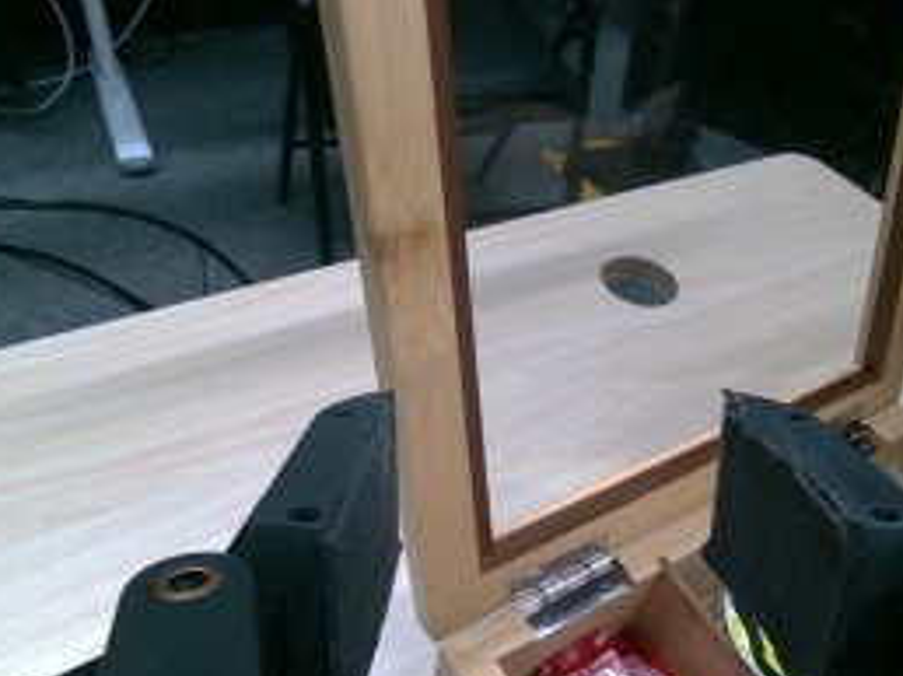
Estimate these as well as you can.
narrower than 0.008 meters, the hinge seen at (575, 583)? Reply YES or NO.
NO
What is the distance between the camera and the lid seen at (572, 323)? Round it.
0.22 meters
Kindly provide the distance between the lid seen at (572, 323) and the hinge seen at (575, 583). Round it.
0.08 meters
